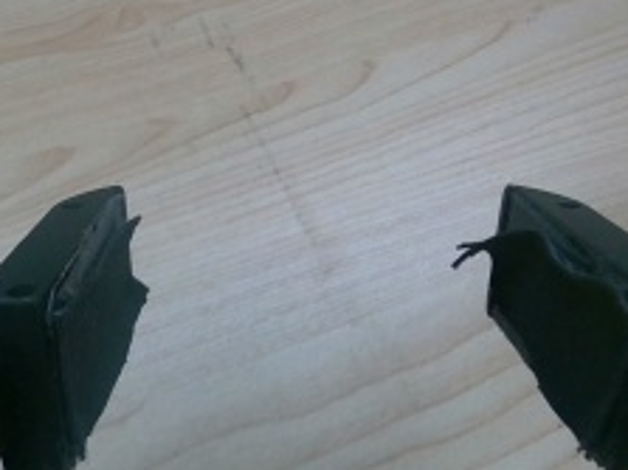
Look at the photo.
Question: Along the viewing direction, how far away is the spot at (167, 274) (inches)?
Answer: Around 7.3 in.

Question: For the log: distance between the spot at (68, 451) and the spot at (268, 378) (inches)?
Answer: Around 3.8 in.

Question: I want to know how far the spot at (268, 378) is from the camera. (in inches)
Answer: Around 6.8 in.

Question: Is the spot at (375, 451) farther from the camera than the spot at (536, 125), or is it the other way around?
Answer: The spot at (536, 125).

Question: Depth to the spot at (68, 451), please. (in inches)
Answer: Around 3.0 in.

Question: How much distance separates the camera from the spot at (429, 257) (inches)?
Answer: Around 7.7 in.

